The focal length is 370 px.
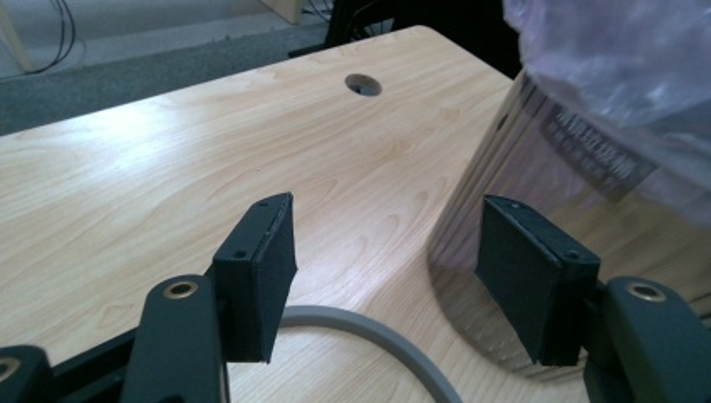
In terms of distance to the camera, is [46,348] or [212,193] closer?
[46,348]

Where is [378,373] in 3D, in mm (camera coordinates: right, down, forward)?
(15, 114, 242)

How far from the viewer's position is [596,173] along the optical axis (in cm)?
15.6

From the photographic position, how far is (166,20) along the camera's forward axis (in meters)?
1.672

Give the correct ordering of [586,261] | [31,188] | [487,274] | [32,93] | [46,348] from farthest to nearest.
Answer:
[32,93] → [31,188] → [46,348] → [487,274] → [586,261]

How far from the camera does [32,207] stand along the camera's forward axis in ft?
0.849

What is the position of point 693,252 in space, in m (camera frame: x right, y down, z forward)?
(0.139, 0.021, 0.149)

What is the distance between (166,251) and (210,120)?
0.500 feet

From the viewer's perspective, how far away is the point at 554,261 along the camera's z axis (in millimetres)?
71

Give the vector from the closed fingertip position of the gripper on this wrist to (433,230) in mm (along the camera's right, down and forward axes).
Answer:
(56, 17, 194)

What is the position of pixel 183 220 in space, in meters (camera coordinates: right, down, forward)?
(-0.133, 0.015, 0.281)

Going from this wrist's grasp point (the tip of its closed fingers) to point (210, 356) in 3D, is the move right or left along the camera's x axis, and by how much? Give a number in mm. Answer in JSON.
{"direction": "left", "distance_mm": 30}

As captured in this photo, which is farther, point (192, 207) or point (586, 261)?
point (192, 207)

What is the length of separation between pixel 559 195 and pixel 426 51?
0.461 meters

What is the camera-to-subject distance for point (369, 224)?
1.057 feet

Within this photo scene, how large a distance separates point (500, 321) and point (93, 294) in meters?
0.266

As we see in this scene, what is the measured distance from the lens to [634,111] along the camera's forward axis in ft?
0.369

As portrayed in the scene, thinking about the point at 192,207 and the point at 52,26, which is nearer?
the point at 192,207

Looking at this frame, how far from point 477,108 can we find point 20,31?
175.9cm

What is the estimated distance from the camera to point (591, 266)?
6.8cm

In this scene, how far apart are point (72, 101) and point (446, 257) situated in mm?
1438

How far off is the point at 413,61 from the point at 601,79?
457 millimetres

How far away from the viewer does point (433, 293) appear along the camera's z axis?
0.293 m

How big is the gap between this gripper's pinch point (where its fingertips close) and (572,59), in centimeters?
8.4

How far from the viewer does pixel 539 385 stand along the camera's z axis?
0.264 m

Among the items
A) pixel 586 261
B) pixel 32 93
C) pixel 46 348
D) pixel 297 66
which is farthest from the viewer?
pixel 32 93

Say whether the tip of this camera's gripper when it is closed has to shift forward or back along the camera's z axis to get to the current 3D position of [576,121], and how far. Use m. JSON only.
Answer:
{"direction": "forward", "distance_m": 0.045}
